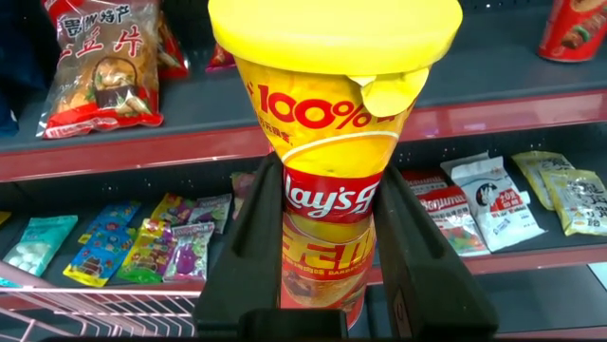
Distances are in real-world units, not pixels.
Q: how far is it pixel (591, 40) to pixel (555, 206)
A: Straight line: 477 millimeters.
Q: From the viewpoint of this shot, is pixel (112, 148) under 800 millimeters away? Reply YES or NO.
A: YES
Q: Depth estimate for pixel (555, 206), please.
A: Close to 742 millimeters.
